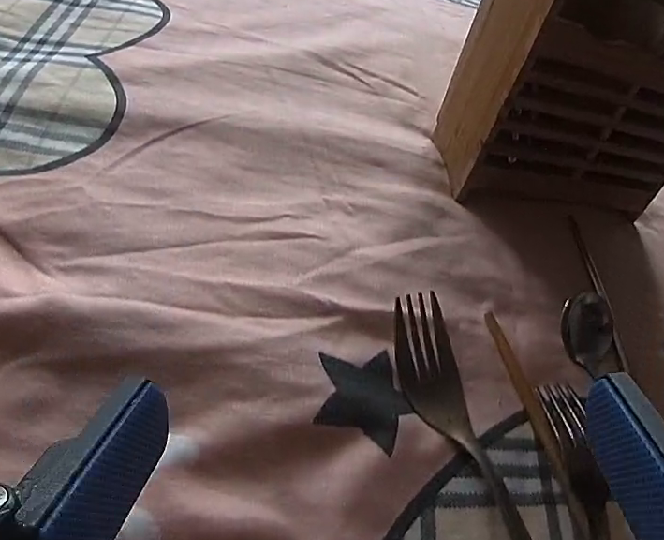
**Give the depth of the point at (x=232, y=162) relative to the camera.**
28.2 centimetres

**Give the depth of the point at (x=24, y=342) relative to the camera.**
19.2 centimetres

**Give the depth of the point at (x=203, y=12) relative to the camera.**
37.3 centimetres

**Give the depth of the point at (x=307, y=133) relative to the camera.**
31.0 centimetres

**Give the depth of the point at (x=89, y=58) relative to the camera.**
30.6 centimetres

**Give the depth of the point at (x=307, y=445) relative to the camera.**
20.0 centimetres

**the depth at the point at (x=130, y=49)?**
32.3 centimetres

**how far away is the point at (x=232, y=162) from the point at (x=24, y=342)**
13.7 centimetres

